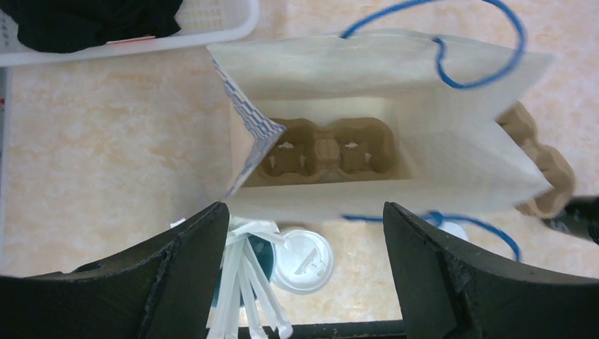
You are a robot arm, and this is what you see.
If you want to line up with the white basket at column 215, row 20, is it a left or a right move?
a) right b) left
b
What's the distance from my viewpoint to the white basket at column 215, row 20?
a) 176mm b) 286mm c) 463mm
c
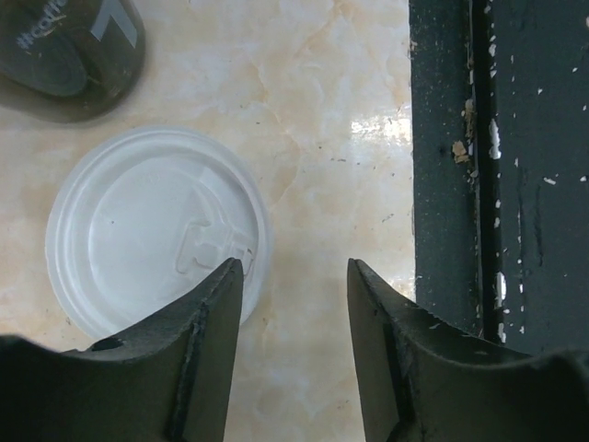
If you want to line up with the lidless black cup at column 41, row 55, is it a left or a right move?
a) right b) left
b
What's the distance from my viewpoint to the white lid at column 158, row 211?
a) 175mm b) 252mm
a
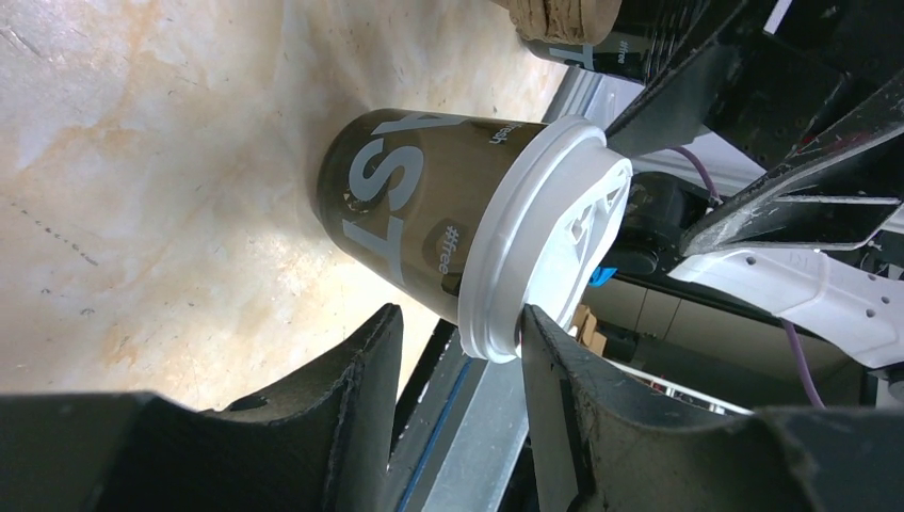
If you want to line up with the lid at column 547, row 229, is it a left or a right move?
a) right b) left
a
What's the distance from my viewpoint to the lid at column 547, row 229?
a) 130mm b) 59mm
a
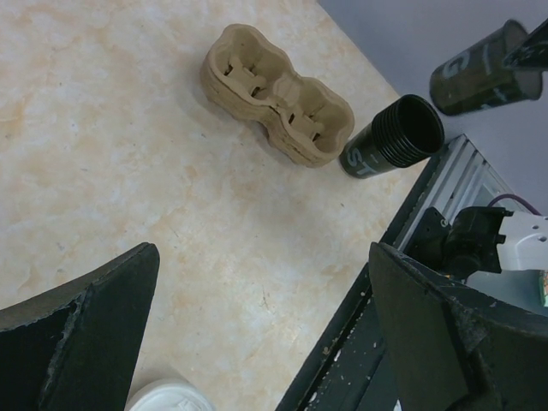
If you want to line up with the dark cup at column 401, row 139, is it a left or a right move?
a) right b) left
a
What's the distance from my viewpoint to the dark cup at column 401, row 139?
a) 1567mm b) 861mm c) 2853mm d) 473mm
d
